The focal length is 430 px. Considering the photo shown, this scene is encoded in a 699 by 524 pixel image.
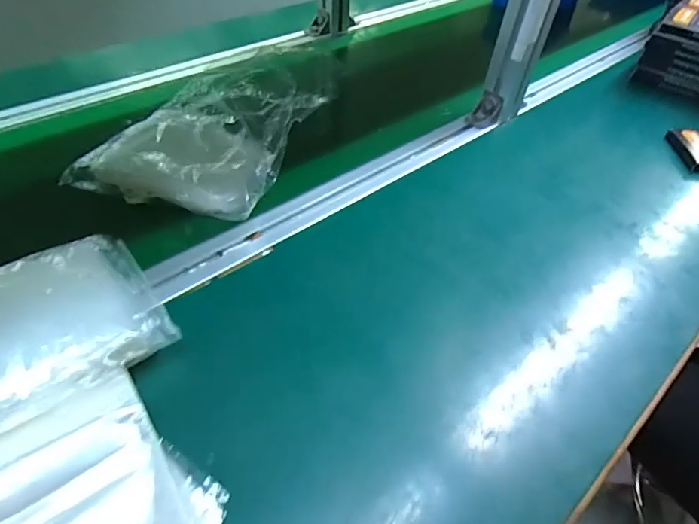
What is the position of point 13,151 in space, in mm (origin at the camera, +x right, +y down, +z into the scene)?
(-421, -138, 540)

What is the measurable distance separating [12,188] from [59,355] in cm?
40.3

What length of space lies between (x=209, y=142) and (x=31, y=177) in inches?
11.40

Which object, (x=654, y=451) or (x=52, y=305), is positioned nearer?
(x=52, y=305)

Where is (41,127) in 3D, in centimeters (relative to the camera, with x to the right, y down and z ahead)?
(-38.3, -16.7, 53.6)

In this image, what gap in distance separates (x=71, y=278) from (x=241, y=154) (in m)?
0.194

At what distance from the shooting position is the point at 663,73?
633mm

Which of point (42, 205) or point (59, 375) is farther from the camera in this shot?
point (42, 205)

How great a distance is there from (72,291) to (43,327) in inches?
1.41

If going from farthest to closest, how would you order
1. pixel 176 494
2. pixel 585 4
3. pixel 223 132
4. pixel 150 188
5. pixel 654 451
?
pixel 585 4 → pixel 654 451 → pixel 223 132 → pixel 150 188 → pixel 176 494

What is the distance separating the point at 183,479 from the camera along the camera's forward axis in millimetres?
253

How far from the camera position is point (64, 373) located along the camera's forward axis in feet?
0.889

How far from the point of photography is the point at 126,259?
0.348 metres

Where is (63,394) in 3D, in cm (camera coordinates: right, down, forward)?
(-18.0, 8.3, 27.1)

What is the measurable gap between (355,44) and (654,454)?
83.9 centimetres

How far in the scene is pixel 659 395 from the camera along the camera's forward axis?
1.057ft

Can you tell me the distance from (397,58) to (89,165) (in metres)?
0.574

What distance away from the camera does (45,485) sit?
243 mm

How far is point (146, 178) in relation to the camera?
1.305 ft

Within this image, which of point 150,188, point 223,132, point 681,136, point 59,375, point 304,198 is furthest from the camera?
point 681,136

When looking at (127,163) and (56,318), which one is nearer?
(56,318)

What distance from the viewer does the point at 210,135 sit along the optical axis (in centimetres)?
46.6

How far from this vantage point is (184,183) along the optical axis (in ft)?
1.311
